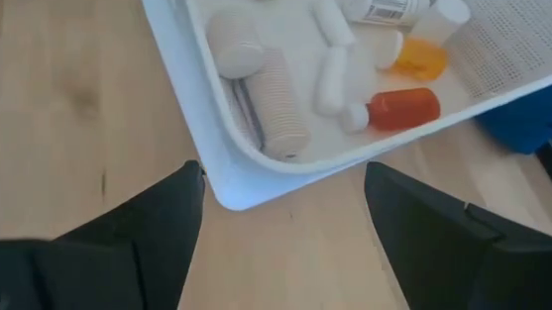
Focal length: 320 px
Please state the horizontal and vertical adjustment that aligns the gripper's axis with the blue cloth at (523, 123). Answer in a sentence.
Aligning the claw with the blue cloth at (523, 123) in the gripper's frame takes 10.8 in to the right and 2.1 in down.
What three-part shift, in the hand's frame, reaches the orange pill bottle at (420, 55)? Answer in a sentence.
7.3 in to the right, 0.2 in up and 11.3 in forward to get there.
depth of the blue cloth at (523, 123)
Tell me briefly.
Approximately 13.1 in.
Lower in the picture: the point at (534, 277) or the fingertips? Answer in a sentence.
The point at (534, 277) is lower in the picture.
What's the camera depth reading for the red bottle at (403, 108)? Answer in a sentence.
That's 13.4 in.
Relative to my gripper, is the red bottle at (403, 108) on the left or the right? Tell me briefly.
Confirmed: right.
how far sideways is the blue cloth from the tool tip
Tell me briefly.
Approximately 10.8 in to the right.
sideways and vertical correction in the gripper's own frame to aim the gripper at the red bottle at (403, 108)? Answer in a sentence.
The sideways and vertical offset from the gripper's axis to the red bottle at (403, 108) is 5.9 in to the right and 1.7 in down.
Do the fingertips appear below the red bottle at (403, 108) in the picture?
Yes.
